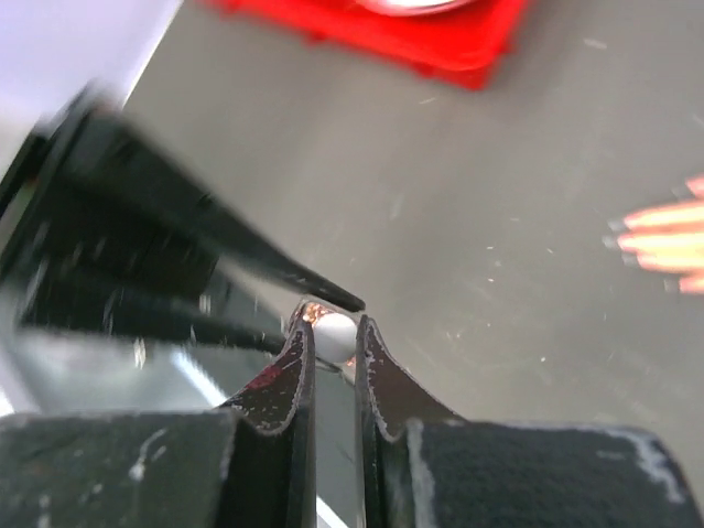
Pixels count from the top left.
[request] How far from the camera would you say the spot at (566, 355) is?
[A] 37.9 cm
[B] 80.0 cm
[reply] A
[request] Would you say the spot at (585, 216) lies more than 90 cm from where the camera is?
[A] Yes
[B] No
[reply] B
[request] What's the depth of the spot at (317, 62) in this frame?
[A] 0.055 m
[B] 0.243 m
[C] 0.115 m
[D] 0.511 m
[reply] D
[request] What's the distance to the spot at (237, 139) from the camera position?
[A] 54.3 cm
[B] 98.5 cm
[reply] A
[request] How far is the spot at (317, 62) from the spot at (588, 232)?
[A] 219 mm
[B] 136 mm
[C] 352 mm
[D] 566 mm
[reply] C
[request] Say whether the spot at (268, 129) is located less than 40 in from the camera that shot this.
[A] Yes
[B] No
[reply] A
